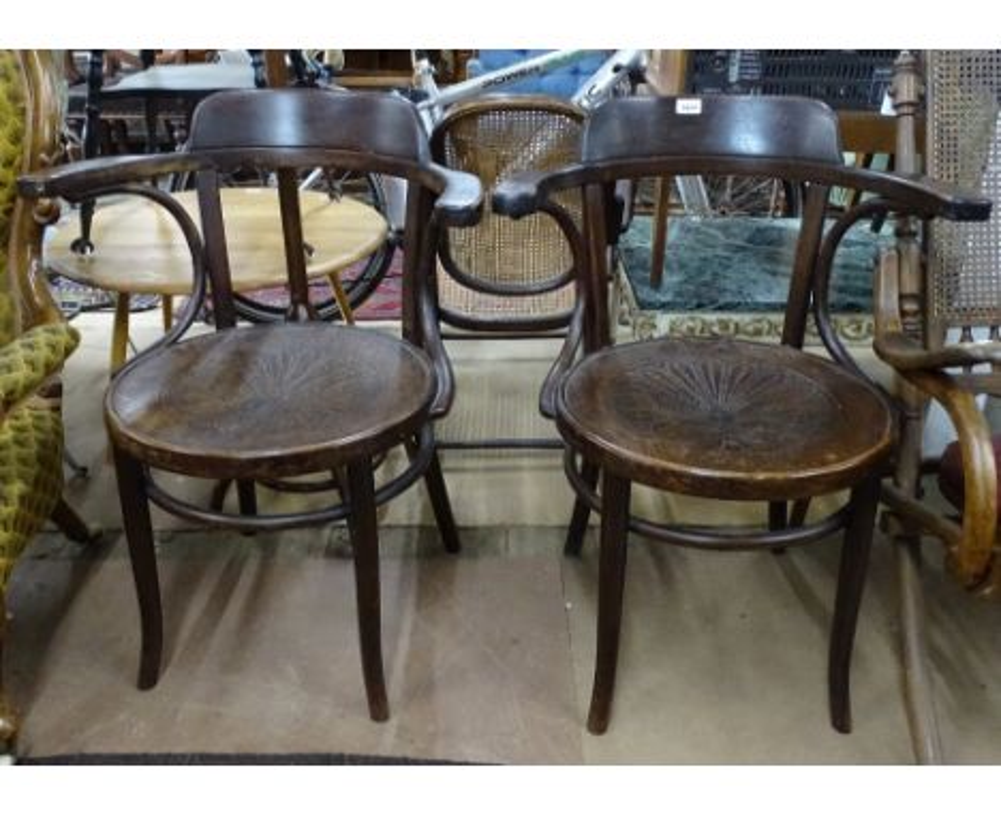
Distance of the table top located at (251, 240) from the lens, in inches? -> Roughly 79.8 in.
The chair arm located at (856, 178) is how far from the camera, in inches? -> Roughly 55.5 in.
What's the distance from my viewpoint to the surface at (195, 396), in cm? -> Roughly 134.5 cm.
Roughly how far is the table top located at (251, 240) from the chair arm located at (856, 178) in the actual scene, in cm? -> Roughly 108.8 cm.
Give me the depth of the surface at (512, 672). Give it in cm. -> Roughly 152.2 cm.
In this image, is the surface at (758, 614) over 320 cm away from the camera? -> No.
